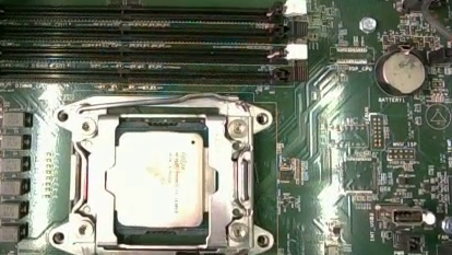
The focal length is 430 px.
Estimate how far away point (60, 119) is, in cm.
20.5
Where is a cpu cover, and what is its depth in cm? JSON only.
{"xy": [237, 174], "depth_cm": 19.6}
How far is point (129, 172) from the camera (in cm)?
19.5
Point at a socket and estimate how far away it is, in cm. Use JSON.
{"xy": [161, 174], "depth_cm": 19.4}
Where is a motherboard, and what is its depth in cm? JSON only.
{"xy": [344, 149], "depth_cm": 20.4}
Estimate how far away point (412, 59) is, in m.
0.202
